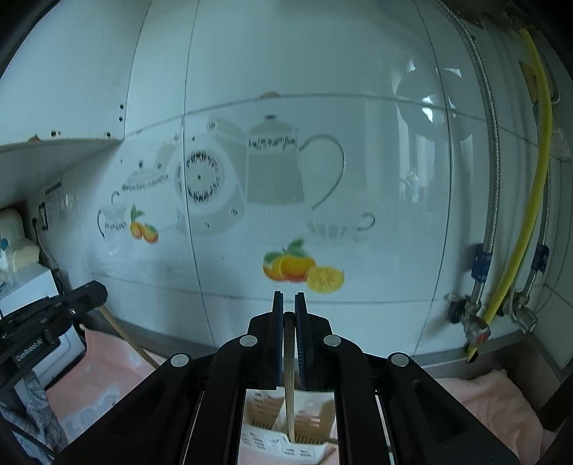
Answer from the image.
3D distance between the spot at pixel column 462, row 142 and the spot at pixel column 266, row 393 (m)	0.405
the spot at pixel column 107, row 200 distance to camera (m)	0.285
farther from lens, the spot at pixel column 266, row 393 or the spot at pixel column 212, row 418	spot at pixel column 266, row 393
Euclidean distance the spot at pixel column 408, row 126 to the spot at pixel column 212, row 418 (m)	0.280
the spot at pixel column 408, row 126 distance to camera (m)	0.193
the spot at pixel column 280, row 79 depth (m)	0.200
